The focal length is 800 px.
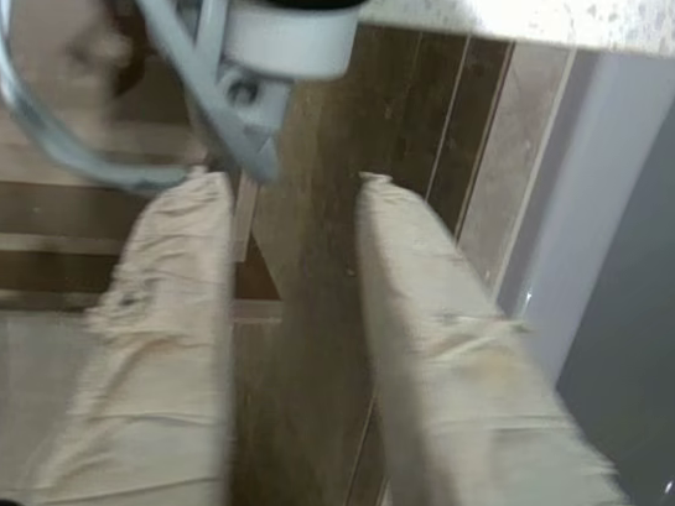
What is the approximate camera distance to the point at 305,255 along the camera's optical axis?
2.989 ft

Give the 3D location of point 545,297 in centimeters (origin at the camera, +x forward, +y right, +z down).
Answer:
(62.9, 15.5, 3.4)

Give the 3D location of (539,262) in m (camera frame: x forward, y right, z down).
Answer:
(0.613, 0.146, 0.007)

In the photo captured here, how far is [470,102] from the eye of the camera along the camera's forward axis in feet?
1.880

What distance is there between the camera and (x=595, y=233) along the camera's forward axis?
61.4 cm

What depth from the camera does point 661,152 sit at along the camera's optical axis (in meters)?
0.599

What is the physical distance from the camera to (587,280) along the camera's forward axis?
0.628 meters

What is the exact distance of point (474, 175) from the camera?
0.574 m

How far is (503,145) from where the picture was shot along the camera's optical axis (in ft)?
1.857

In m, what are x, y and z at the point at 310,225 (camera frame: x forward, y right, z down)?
(0.895, -0.033, -0.030)

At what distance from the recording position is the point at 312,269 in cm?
88.2

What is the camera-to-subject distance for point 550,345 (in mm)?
652
